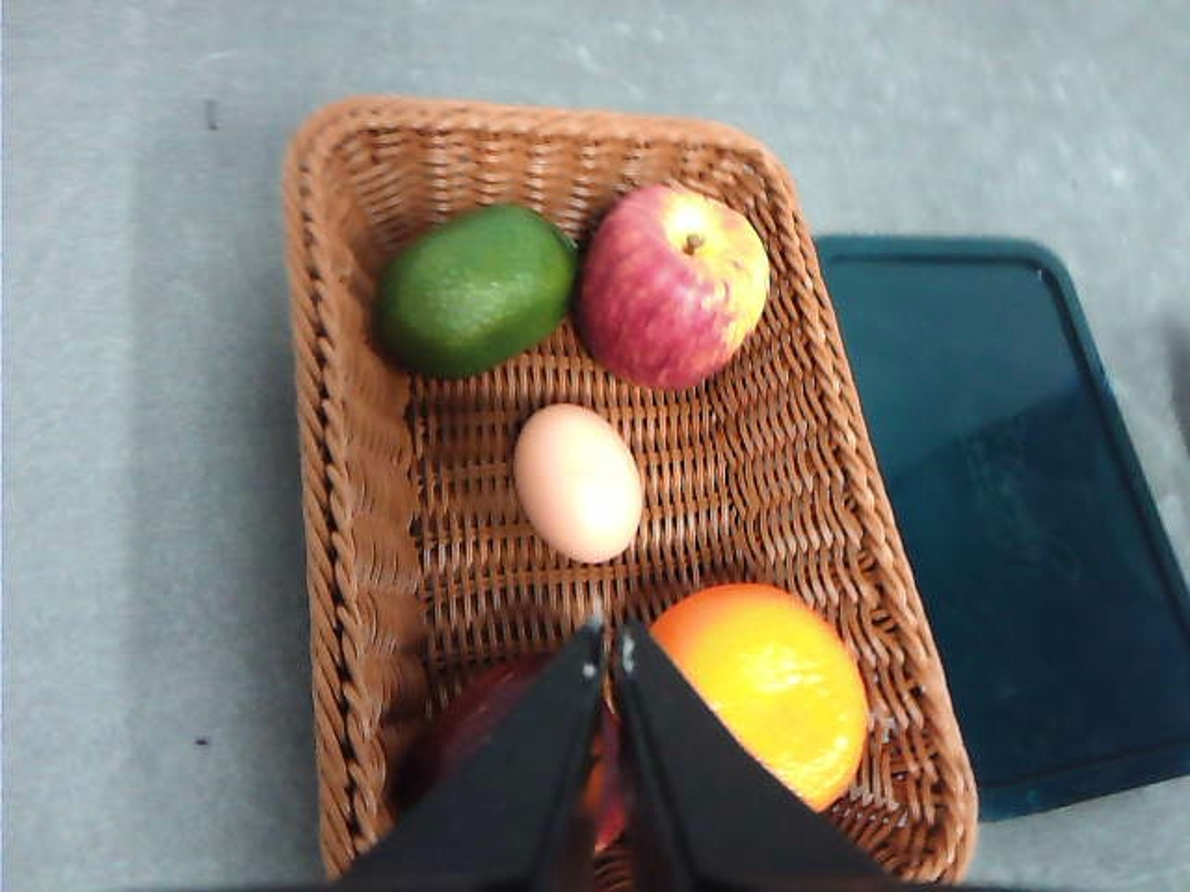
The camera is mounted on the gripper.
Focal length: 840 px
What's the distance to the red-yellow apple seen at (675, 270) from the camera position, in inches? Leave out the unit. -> 11.7
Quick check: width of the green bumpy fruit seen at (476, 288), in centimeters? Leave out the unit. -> 5.1
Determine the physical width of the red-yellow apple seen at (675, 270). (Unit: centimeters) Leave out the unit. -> 6.8
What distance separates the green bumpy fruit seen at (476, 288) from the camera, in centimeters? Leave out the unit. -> 29.3
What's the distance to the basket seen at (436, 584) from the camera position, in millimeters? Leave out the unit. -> 304
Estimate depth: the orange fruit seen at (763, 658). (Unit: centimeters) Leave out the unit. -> 26.5
